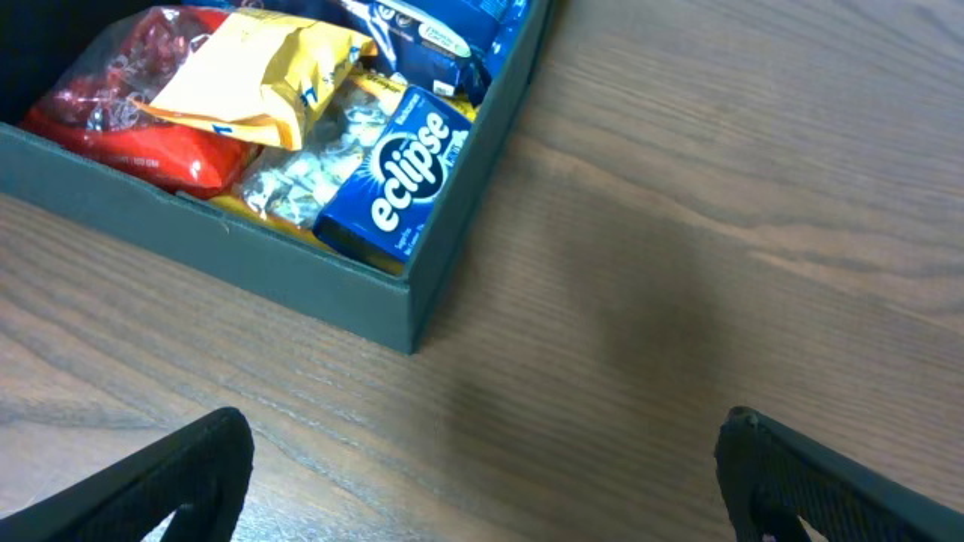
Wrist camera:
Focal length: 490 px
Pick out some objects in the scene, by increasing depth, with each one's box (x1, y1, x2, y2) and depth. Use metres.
- blue eclipse gum pack: [315, 86, 471, 262], 0.174 m
- yellow snack packet: [137, 8, 375, 151], 0.176 m
- red plastic bag: [21, 8, 259, 197], 0.198 m
- dark green box: [0, 0, 553, 352], 0.204 m
- clear plastic bag: [235, 84, 404, 230], 0.206 m
- yellow snack packet: [348, 68, 476, 122], 0.222 m
- blue snack package: [484, 0, 530, 78], 0.240 m

